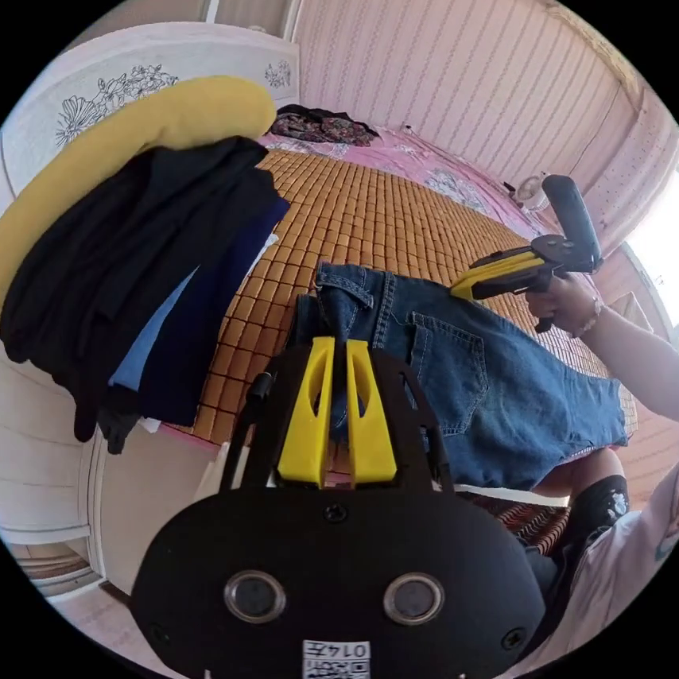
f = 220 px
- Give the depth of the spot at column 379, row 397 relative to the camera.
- Around 3.4 inches.
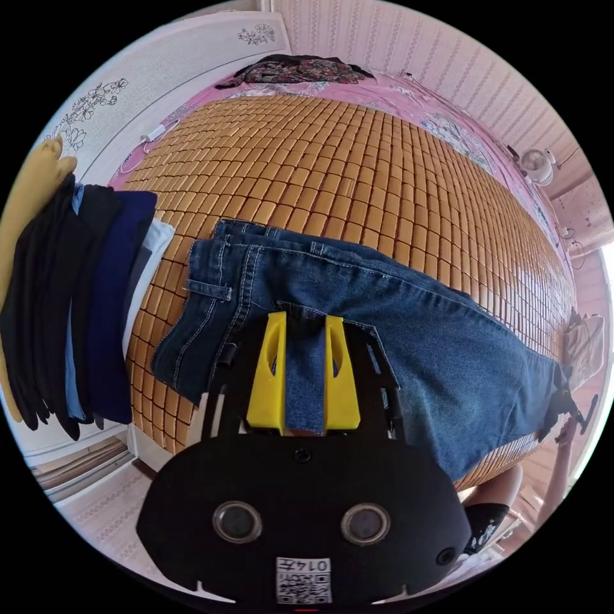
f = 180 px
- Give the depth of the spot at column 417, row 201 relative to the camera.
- Around 8.2 inches.
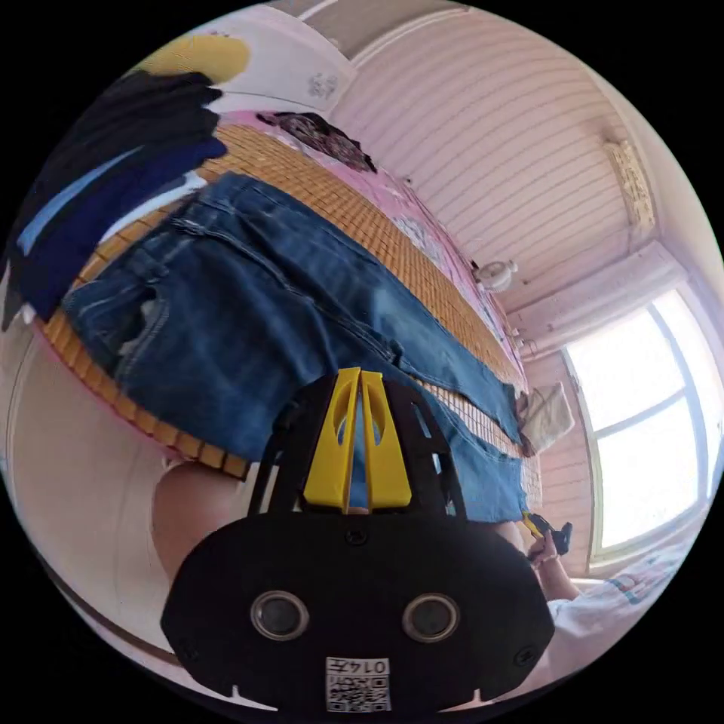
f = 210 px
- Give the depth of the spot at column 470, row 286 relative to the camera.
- Around 39.1 inches.
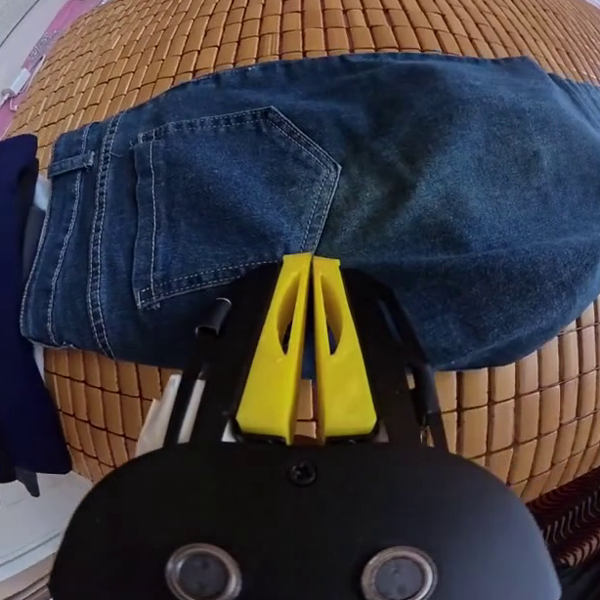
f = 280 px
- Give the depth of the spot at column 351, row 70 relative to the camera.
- Around 6.5 inches.
